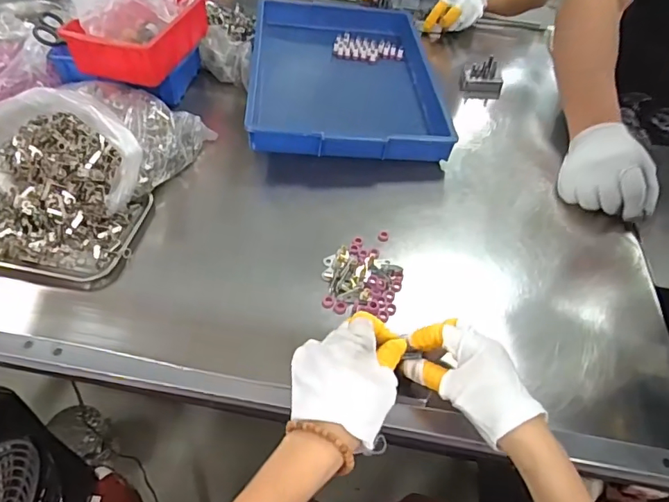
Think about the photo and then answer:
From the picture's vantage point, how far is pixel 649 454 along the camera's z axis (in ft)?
1.457

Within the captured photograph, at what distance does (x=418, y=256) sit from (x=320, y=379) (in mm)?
246

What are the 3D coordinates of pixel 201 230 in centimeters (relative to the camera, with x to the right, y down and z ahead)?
(-17.3, -2.7, 64.1)

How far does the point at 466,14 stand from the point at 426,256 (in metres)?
0.595

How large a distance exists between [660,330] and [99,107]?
684 mm

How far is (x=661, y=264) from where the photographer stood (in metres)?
0.644

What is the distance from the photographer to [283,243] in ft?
2.090

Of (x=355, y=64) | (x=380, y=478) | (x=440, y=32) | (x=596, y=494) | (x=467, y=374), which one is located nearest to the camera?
(x=467, y=374)

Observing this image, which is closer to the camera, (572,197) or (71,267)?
(71,267)

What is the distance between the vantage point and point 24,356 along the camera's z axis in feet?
1.615

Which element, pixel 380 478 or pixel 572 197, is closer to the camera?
pixel 572 197

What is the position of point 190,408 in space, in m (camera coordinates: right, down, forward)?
(-0.366, 0.400, 1.250)

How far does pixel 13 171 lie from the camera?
63.2cm

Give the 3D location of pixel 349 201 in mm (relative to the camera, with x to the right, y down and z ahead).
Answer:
(20, -66, 653)

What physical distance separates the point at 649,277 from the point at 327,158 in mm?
428

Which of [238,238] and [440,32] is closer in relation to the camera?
[238,238]

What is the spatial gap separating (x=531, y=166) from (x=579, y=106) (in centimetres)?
11.4

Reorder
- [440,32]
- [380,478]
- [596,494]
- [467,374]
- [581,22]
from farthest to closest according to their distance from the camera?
[380,478], [440,32], [581,22], [596,494], [467,374]

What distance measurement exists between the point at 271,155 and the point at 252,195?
72 mm

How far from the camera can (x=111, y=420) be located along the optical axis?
121.4 centimetres

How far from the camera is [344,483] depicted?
1.155m

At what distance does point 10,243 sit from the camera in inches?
21.91

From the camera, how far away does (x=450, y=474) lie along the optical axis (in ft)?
3.781
